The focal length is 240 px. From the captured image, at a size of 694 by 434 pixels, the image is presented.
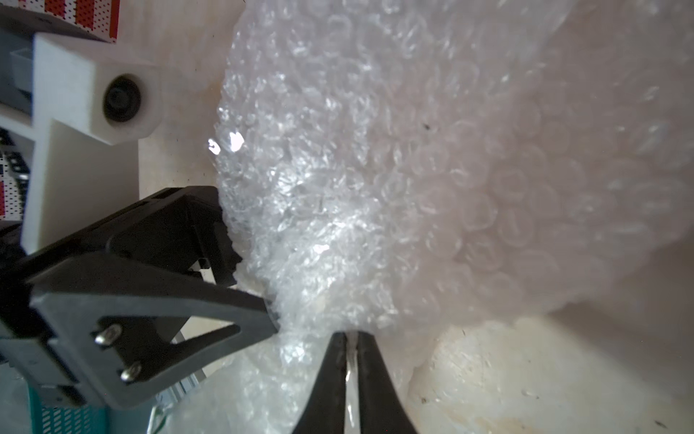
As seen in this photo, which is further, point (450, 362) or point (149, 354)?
point (450, 362)

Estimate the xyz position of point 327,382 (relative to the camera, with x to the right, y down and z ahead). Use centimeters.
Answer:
(-0.6, 4.6, 7.2)

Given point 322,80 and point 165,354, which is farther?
point 165,354

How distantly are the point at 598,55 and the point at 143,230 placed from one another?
0.681ft

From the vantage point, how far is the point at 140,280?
3.94 inches

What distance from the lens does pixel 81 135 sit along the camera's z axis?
0.100 metres

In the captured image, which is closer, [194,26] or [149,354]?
[149,354]

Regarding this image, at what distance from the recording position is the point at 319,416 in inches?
2.39

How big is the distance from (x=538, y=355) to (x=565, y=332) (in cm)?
1.6

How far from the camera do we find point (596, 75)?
85 millimetres

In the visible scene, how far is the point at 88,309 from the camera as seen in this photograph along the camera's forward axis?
3.66 inches

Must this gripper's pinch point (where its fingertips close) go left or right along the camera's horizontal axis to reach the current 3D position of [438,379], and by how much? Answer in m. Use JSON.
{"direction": "right", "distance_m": 0.053}

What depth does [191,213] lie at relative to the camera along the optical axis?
158 mm

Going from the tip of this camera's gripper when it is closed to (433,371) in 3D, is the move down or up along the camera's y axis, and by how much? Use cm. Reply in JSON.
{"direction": "down", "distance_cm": 3.6}

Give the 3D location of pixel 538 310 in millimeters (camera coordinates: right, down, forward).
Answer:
(89, 42, 113)

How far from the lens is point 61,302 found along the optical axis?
9.0cm

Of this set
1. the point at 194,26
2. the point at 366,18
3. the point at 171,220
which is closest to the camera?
the point at 366,18

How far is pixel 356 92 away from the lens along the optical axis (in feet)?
0.252

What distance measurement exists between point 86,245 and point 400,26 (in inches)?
6.06

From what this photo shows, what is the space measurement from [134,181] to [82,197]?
0.079ft

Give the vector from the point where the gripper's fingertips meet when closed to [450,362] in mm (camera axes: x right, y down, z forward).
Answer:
(58, 28, 43)

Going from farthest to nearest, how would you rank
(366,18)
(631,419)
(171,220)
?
(171,220) → (631,419) → (366,18)

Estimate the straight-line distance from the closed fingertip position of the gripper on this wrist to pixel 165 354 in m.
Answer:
0.092

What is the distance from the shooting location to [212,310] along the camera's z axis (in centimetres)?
10.6

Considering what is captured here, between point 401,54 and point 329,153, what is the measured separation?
0.035 m

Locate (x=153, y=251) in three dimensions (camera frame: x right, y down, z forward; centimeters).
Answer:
(-10.6, 1.9, 13.2)
